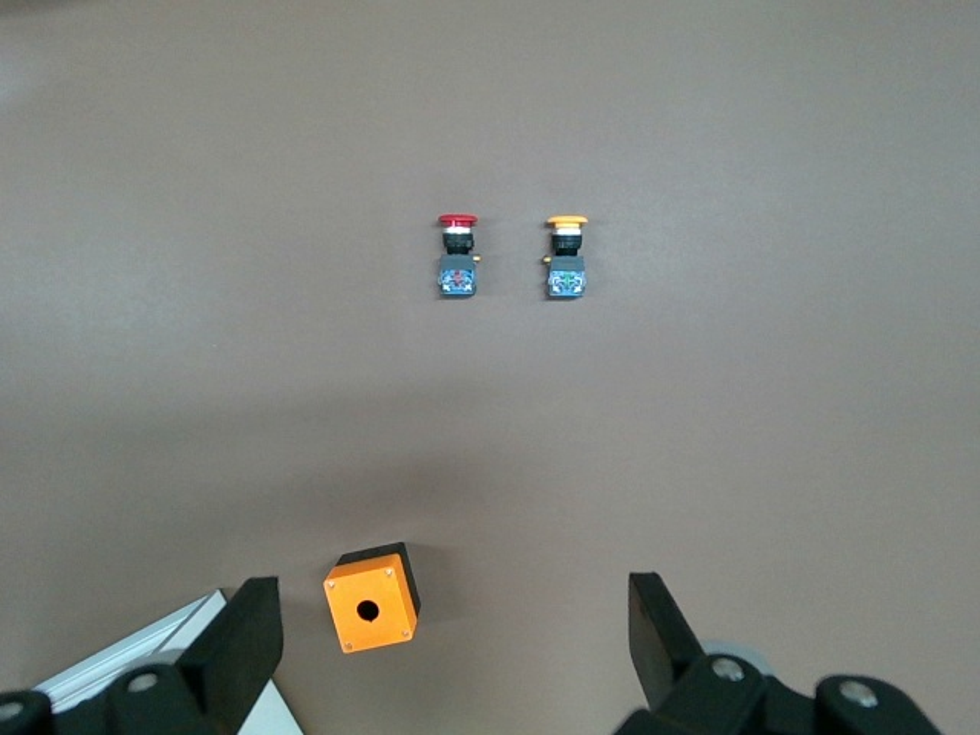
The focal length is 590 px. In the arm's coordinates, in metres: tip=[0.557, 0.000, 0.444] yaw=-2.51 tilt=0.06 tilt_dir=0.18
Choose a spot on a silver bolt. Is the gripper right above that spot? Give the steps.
Silver bolt: pixel (855, 692)
Spot straight below the gripper: (501, 388)
Error right in the picture ≈ 0.072 m
Error up in the picture ≈ 0.013 m, after correcting for the viewing angle (in raw pixels, the point is below the landing spot)
Picture right, in the arm's axes = (cos(yaw), sin(yaw)) = (cos(-2.51), sin(-2.51)) = (-0.807, -0.590)
Picture up, in the arm's axes = (-sin(yaw), cos(yaw)) = (0.590, -0.807)
Move = error right × picture right + error up × picture up = 0.072 × (-0.807, -0.590) + 0.013 × (0.590, -0.807) = (-0.050, -0.053) m
Goal = tip + move = (0.557, 0.000) + (-0.050, -0.053) = (0.507, -0.053) m
Length of the move = √((-0.050)² + (-0.053)²) = 0.073 m
Lined up (within 0.02 m)? 0.073 ≥ 0.02, so no
